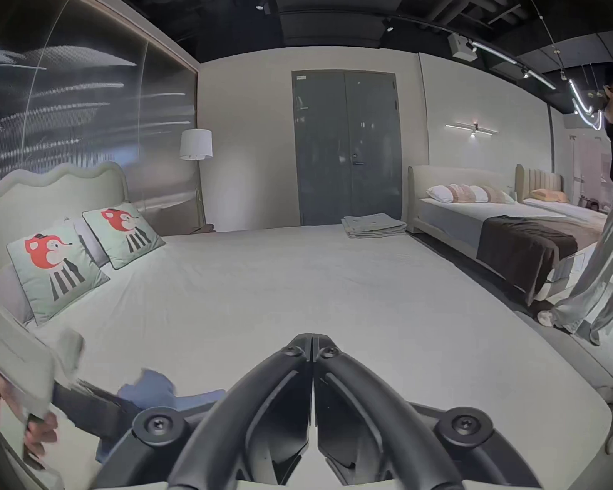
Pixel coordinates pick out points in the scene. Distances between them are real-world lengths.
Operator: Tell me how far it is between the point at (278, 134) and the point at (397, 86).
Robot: 183.9 cm
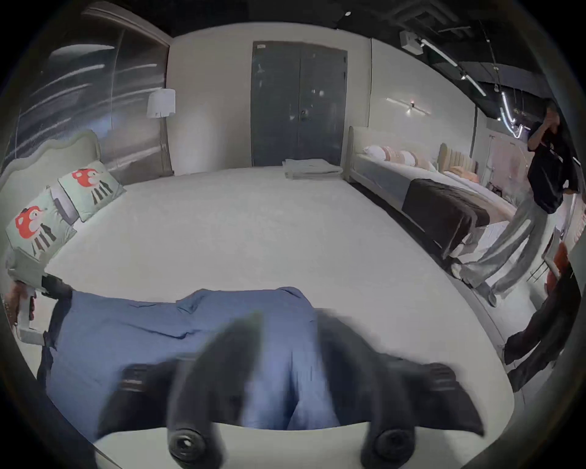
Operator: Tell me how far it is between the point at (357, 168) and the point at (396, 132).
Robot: 123.2 cm
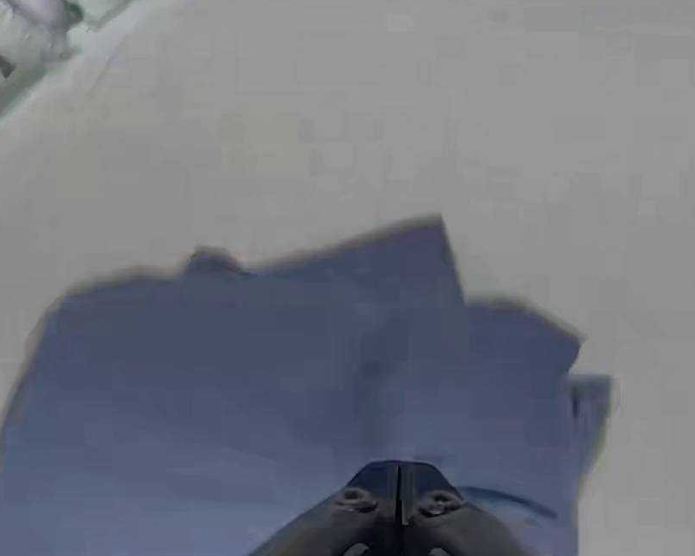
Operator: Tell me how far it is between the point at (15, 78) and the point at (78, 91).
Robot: 30.4 cm
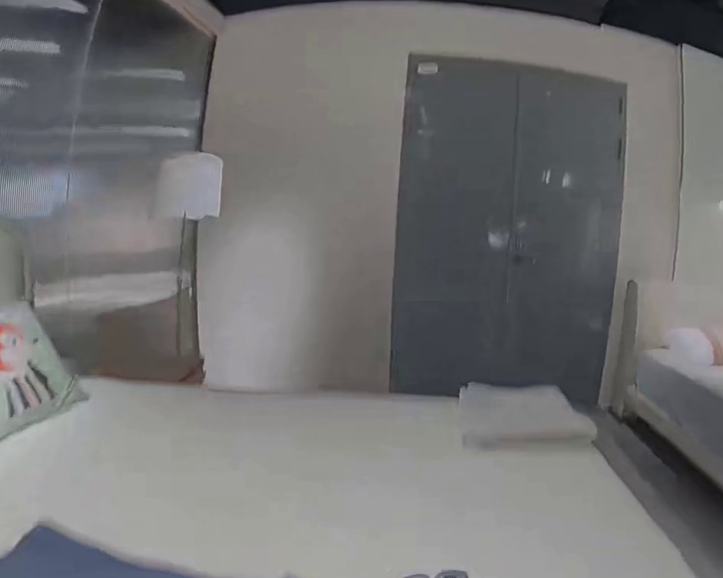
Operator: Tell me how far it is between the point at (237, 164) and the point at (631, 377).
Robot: 296.8 cm
